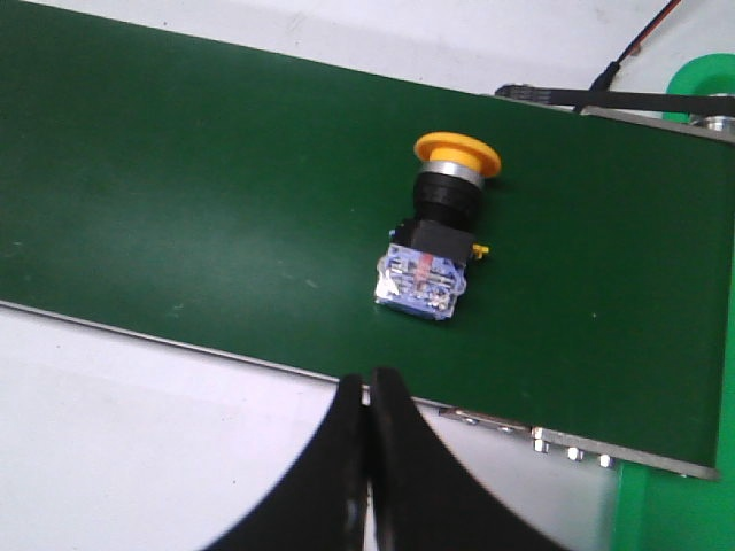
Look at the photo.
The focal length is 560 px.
How far off is the spot at pixel [521, 173] from whoever took this picture? Answer in a sentence.
Answer: The spot at pixel [521, 173] sits about 27.2 cm away.
How far off is the spot at pixel [353, 465] from whoever took this picture? Answer in a sentence.
Answer: The spot at pixel [353, 465] sits about 8.0 cm away.
How far off is the spot at pixel [156, 457] from whoever took this picture? Answer in a sentence.
Answer: The spot at pixel [156, 457] sits about 30.7 cm away.
How far off is the spot at pixel [648, 78] from whoever took this picture? Answer in a sentence.
Answer: The spot at pixel [648, 78] sits about 36.2 cm away.
How far off is the spot at pixel [399, 131] from whoever took this picture? Answer in a sentence.
Answer: The spot at pixel [399, 131] sits about 27.7 cm away.
